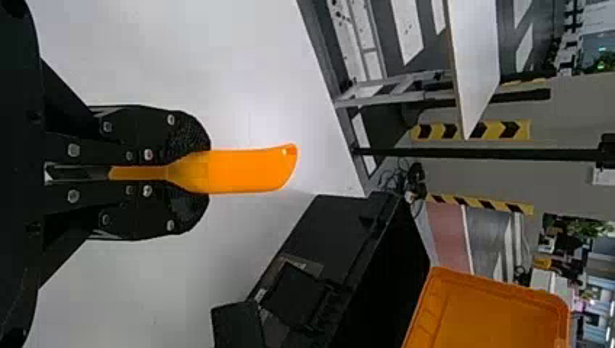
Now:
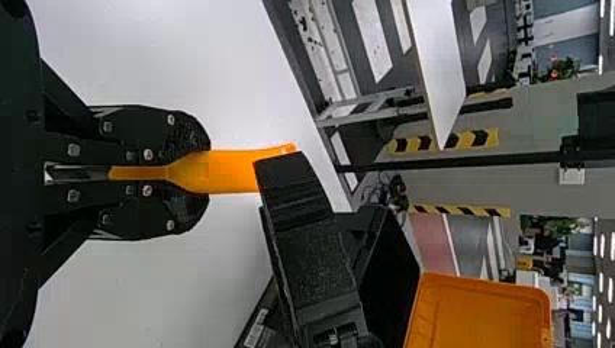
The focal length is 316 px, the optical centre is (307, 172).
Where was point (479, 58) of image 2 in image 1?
[518, 44]
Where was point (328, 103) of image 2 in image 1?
[352, 83]
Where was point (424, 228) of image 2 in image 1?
[440, 218]
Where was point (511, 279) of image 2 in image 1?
[526, 276]
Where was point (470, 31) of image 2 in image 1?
[512, 13]
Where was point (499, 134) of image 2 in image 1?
[531, 126]
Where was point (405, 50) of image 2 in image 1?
[438, 30]
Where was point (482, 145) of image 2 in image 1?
[511, 137]
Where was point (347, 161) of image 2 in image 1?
[367, 144]
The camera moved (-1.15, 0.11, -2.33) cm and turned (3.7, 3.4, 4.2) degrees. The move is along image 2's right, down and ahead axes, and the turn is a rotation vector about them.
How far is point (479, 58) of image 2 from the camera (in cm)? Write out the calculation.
In image 1: (518, 44)
Lens distortion: small
With the camera's turn undone = (518, 44) rotated by (-3.7, -3.4, -4.2) degrees = (479, 58)
Shift in x = 479 - 479 = 0 px, too small to triangulate
Depth: about 592.9 cm
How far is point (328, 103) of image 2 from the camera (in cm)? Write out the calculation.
In image 1: (352, 83)
Lens distortion: small
With the camera's turn undone = (352, 83) rotated by (-3.7, -3.4, -4.2) degrees = (327, 103)
Shift in x = 327 - 328 = -1 px, too small to triangulate
Depth: about 187.5 cm
